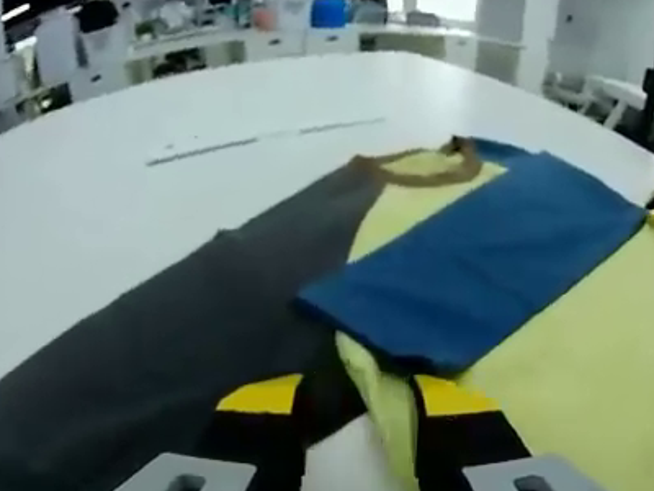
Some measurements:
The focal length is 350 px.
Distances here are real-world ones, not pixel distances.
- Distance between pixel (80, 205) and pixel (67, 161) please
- Around 171 mm.
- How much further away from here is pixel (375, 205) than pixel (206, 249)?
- 34 mm.
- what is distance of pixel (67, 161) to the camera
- That's 373 mm.
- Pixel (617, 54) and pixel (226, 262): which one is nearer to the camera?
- Looks like pixel (226, 262).
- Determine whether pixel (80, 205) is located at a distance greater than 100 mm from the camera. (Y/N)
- Y.
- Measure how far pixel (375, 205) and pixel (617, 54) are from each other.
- Around 4648 mm, point to point.
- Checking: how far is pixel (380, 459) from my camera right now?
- Close to 116 mm.
